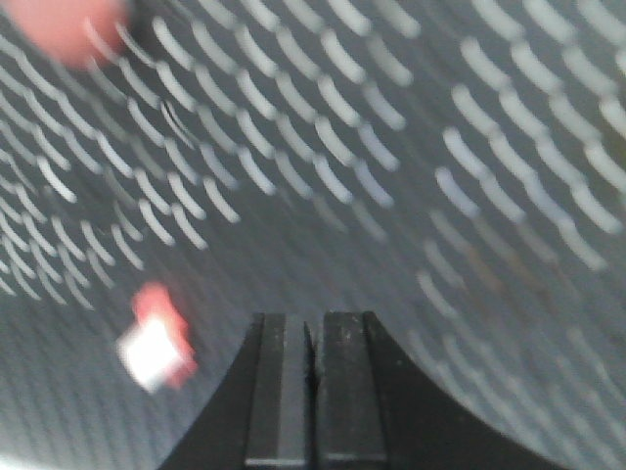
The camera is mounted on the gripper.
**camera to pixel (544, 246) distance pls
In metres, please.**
Pixel (544, 246) sits about 0.190 metres away.

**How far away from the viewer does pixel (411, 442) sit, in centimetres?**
6.5 centimetres from the camera.

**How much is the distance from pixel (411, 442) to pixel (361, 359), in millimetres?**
About 22 millimetres.

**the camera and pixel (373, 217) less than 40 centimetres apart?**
Yes.

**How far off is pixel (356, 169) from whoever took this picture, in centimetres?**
Approximately 19.5 centimetres.

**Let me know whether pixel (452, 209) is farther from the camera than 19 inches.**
No.

